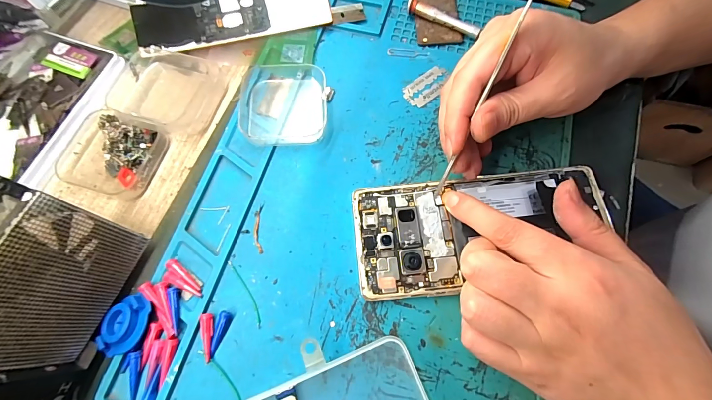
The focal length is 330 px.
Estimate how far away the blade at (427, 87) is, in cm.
25.9
